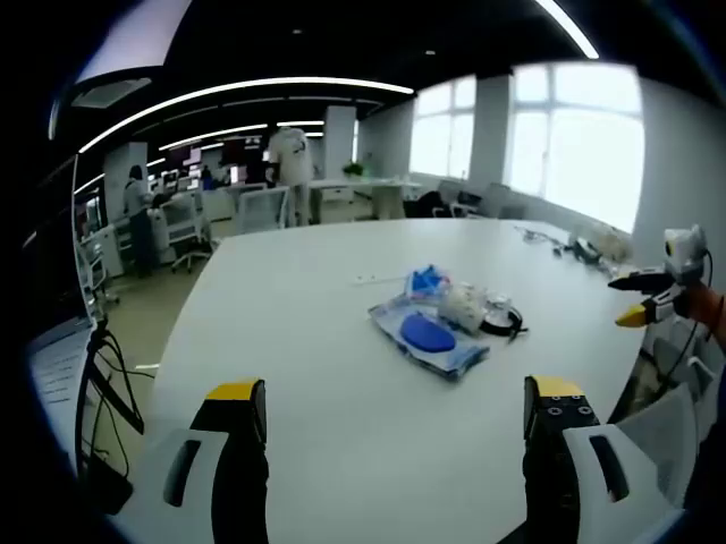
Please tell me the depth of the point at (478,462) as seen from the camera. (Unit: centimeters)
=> 21.0 cm
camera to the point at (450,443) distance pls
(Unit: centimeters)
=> 23.9 cm
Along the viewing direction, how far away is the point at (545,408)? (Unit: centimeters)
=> 7.1 cm
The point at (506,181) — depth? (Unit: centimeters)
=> 248.5 cm
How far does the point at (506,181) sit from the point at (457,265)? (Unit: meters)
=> 2.427 m
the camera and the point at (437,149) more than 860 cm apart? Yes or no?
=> No
